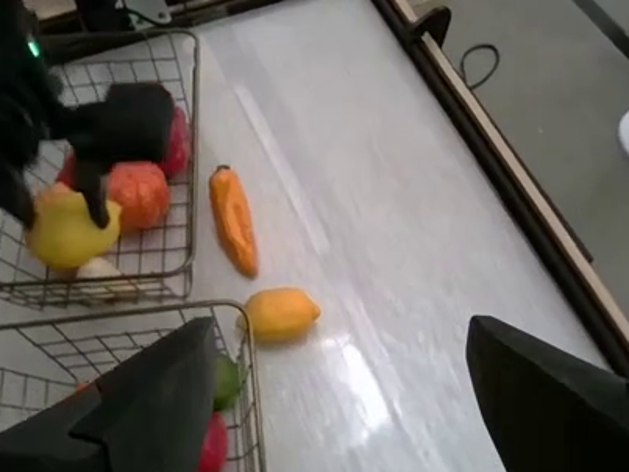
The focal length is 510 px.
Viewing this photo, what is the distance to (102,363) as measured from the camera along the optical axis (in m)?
0.503

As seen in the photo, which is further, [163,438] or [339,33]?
[339,33]

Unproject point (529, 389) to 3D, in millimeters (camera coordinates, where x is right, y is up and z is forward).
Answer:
(35, -25, 82)

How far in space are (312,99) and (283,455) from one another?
17.19 inches

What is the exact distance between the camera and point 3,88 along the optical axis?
10.27 inches

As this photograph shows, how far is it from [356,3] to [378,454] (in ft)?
2.024

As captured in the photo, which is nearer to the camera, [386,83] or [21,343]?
[21,343]

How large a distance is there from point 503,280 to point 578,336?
0.093 meters

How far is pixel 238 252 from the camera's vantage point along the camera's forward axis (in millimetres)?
537

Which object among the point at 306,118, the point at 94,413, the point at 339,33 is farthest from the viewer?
the point at 339,33

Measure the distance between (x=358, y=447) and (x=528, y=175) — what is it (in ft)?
1.215

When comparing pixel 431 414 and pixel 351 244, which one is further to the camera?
pixel 351 244

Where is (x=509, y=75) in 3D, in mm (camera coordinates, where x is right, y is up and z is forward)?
(730, 600, 1936)

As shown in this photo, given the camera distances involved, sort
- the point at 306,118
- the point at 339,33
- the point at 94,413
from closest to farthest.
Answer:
the point at 94,413, the point at 306,118, the point at 339,33

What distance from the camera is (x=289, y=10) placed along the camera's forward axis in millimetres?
747

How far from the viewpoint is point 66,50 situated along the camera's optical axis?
0.677 metres

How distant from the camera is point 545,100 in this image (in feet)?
6.165

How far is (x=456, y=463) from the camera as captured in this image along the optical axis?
474 millimetres

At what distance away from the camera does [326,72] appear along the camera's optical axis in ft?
2.269

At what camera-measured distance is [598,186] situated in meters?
1.706

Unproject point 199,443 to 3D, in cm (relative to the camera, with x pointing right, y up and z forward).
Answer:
(-2.2, -3.9, 9.1)

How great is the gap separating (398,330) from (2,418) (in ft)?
1.339

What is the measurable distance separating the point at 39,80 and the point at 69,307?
0.314m
